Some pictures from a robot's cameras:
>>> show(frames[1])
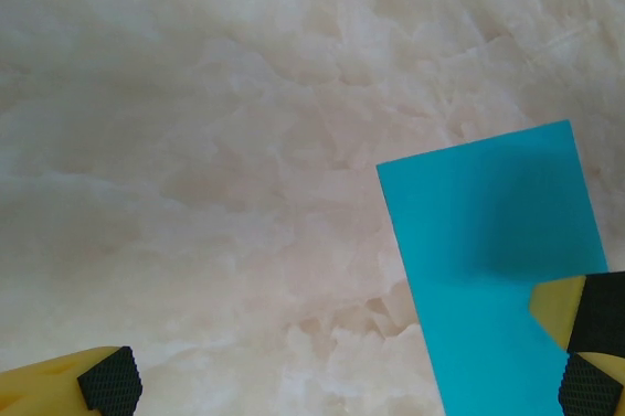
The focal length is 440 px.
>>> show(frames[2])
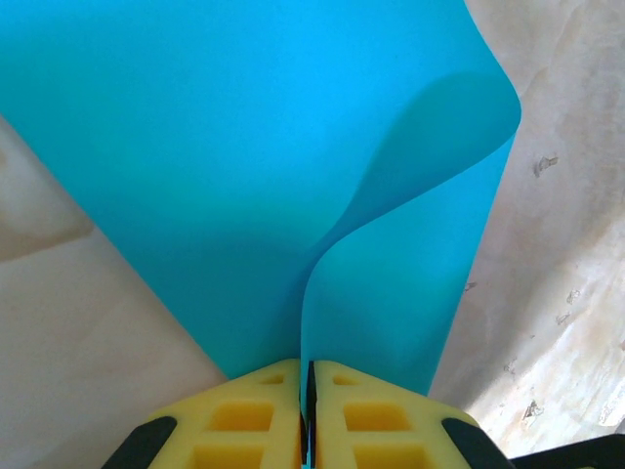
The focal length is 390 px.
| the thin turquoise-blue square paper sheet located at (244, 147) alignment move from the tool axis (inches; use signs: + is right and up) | (-1, +2) |
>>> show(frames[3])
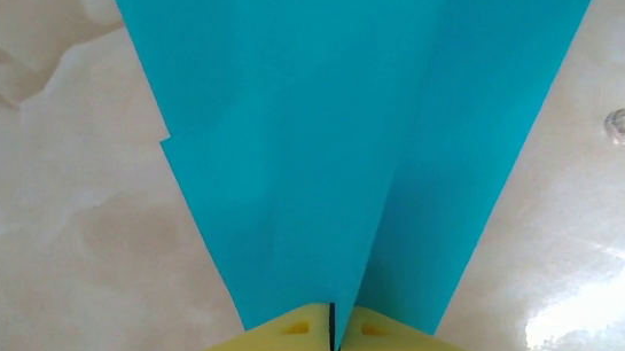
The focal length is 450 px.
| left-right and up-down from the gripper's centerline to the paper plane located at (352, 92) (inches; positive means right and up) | (+0, +2) |
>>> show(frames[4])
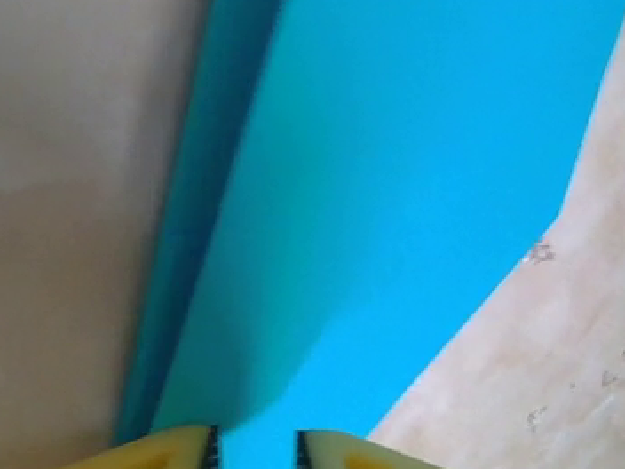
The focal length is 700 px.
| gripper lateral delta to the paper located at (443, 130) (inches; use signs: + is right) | +1 |
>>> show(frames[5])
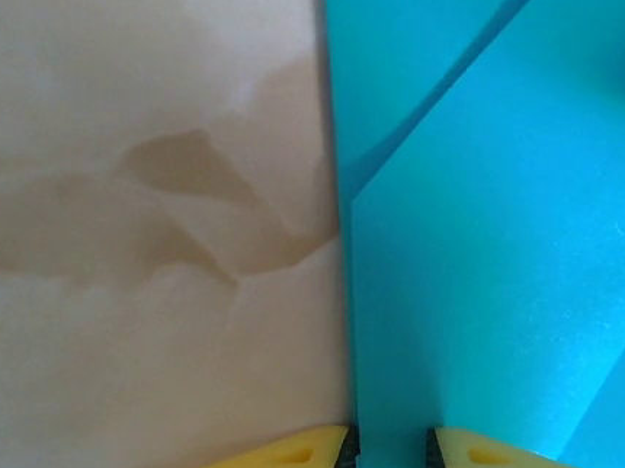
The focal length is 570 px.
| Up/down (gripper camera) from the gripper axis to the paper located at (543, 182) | up |
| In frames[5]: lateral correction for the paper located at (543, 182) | right |
